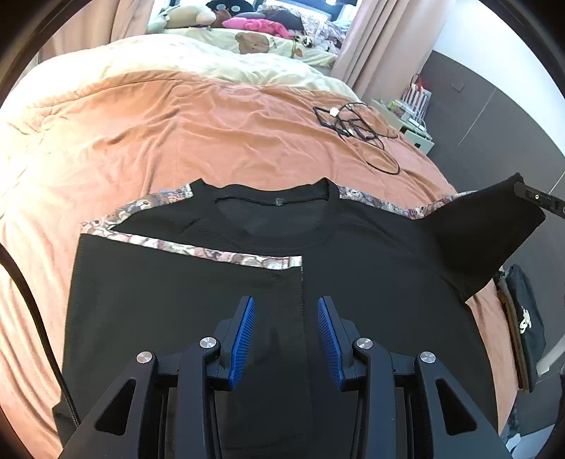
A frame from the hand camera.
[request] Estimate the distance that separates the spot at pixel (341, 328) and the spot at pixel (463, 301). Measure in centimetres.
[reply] 34cm
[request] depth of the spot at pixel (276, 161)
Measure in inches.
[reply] 13in
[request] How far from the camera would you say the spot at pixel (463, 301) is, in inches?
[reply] 10in
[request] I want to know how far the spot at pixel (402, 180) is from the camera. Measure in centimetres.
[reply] 44cm
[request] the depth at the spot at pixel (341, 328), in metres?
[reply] 0.09m
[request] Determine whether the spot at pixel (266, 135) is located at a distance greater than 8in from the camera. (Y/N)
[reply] Y
